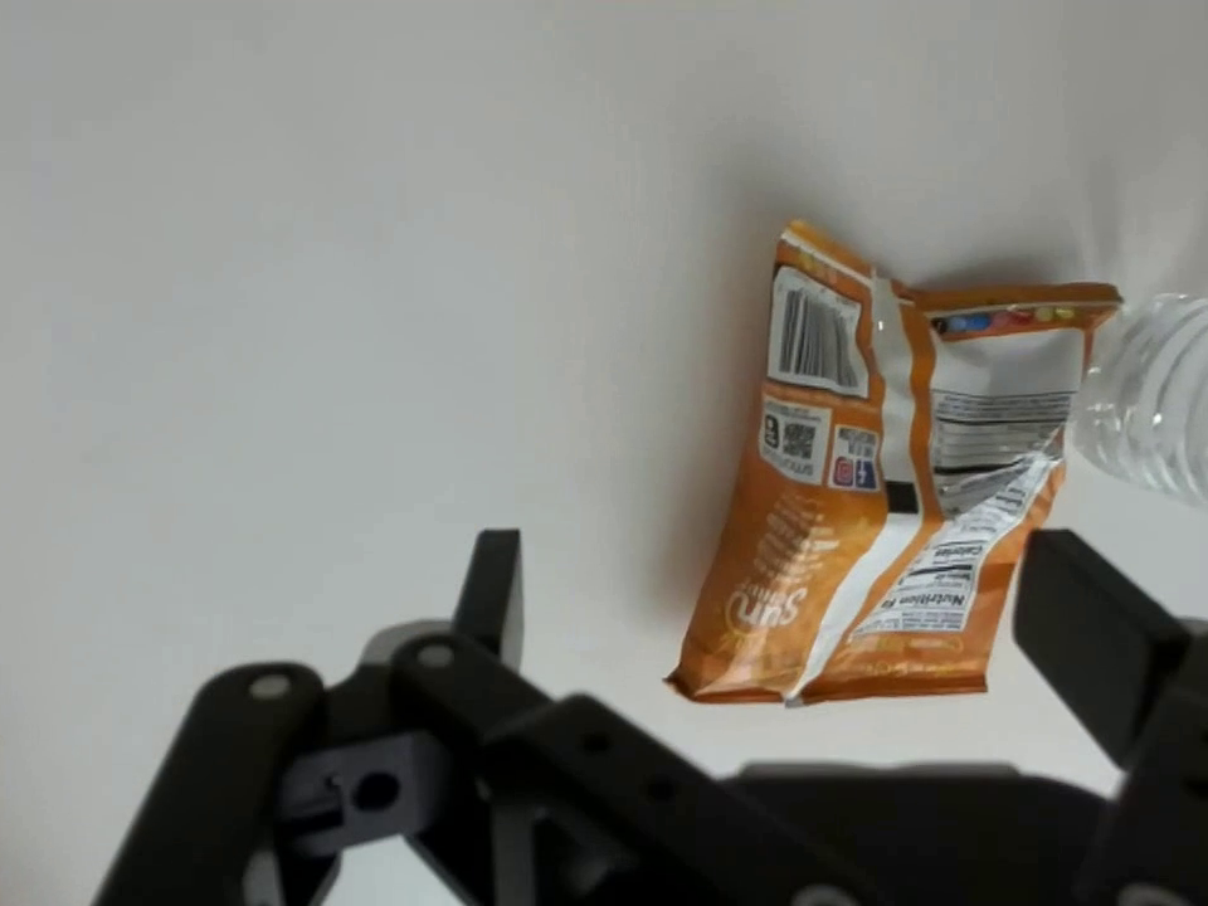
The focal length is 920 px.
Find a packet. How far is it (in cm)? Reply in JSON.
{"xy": [900, 476], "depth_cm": 26.8}
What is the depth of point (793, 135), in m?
0.280
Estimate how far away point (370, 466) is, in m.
0.277
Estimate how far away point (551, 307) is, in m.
0.277
